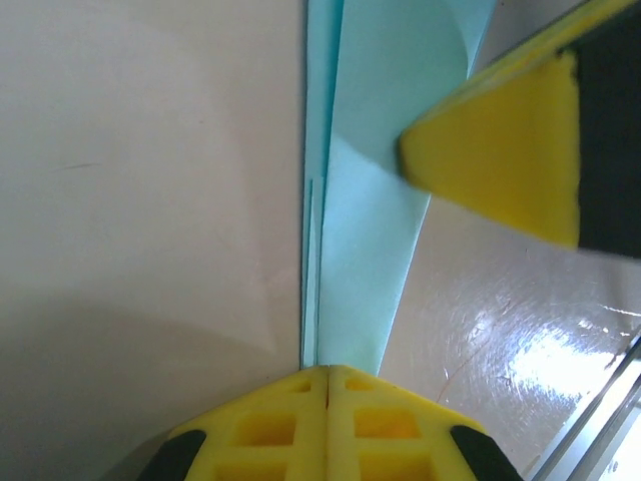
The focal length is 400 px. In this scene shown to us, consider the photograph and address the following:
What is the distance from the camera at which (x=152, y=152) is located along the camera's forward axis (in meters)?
0.065

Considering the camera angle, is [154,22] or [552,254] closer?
[154,22]

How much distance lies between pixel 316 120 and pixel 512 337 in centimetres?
11.4

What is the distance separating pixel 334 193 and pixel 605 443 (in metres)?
0.250

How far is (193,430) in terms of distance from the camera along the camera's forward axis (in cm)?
6.5

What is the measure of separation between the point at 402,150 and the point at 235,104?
0.041 m

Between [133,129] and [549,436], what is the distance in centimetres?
21.0

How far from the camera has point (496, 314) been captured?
0.137 metres

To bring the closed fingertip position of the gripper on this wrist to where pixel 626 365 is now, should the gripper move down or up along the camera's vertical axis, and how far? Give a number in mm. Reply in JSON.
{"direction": "down", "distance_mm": 40}

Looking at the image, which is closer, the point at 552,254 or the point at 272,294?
the point at 272,294

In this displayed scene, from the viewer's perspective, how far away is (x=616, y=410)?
23.4 cm

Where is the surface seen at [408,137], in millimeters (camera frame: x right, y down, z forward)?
(20, -24, 91)

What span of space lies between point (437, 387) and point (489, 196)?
0.069 meters

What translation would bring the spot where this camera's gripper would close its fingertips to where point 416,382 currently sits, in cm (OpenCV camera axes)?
(2.7, 0.7, 2.2)

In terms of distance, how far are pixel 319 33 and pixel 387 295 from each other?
6.4 centimetres

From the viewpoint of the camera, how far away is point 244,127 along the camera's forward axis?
0.244ft

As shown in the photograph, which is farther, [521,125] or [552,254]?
[552,254]

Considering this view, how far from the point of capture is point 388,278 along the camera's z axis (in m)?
0.102

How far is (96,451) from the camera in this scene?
0.067 metres

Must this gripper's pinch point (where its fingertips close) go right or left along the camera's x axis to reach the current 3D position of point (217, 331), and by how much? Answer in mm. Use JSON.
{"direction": "left", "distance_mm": 22}

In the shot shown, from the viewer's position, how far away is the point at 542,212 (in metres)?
0.072

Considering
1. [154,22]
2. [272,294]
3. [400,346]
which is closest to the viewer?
[154,22]

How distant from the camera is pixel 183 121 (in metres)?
0.068

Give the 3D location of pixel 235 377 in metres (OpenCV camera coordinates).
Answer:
(-0.018, 0.028, 0.081)

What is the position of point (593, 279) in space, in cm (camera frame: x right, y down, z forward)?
(12.8, 1.8, 18.4)

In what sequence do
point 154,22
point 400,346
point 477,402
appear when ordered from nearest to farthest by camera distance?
1. point 154,22
2. point 400,346
3. point 477,402

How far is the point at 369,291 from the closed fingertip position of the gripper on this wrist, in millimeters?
25
